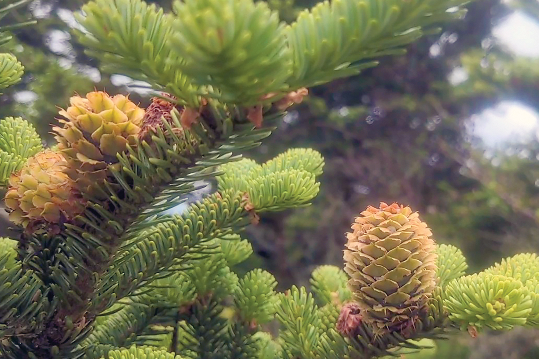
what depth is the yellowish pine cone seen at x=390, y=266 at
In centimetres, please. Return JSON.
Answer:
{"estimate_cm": 30.5}
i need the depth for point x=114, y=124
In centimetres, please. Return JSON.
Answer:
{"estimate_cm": 26.2}
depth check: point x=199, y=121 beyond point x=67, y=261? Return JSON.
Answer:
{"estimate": false}
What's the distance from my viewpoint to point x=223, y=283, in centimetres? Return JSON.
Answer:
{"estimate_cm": 37.0}
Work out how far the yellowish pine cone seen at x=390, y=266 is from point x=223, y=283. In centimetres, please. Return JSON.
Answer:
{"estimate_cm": 10.0}
